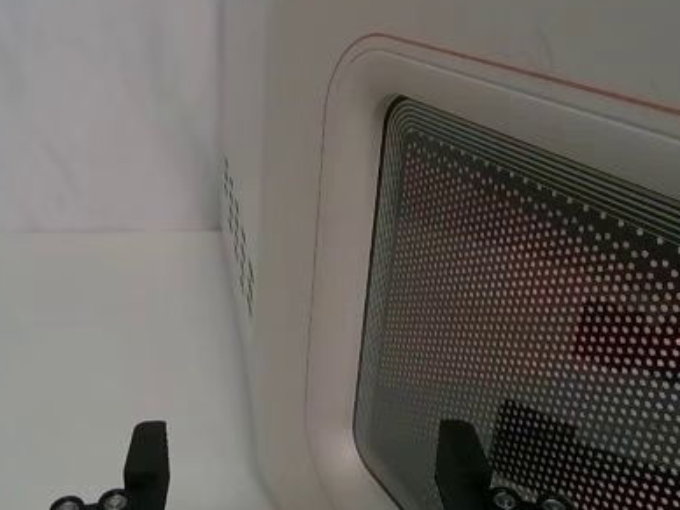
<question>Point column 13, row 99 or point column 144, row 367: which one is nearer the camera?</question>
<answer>Weighing point column 13, row 99 against point column 144, row 367 for camera distance, the nearer is point column 144, row 367.</answer>
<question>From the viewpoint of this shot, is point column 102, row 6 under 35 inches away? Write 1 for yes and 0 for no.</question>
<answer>1</answer>
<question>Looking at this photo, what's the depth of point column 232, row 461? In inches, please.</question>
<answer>The picture puts point column 232, row 461 at a depth of 13.5 inches.</answer>
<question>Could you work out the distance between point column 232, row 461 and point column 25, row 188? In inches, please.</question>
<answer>The segment joining point column 232, row 461 and point column 25, row 188 has a length of 11.6 inches.</answer>
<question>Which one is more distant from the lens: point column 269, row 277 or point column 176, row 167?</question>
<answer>Looking at point column 269, row 277 and point column 176, row 167, the one further back is point column 176, row 167.</answer>
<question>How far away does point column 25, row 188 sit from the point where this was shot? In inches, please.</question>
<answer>The camera is separated from point column 25, row 188 by 20.1 inches.</answer>
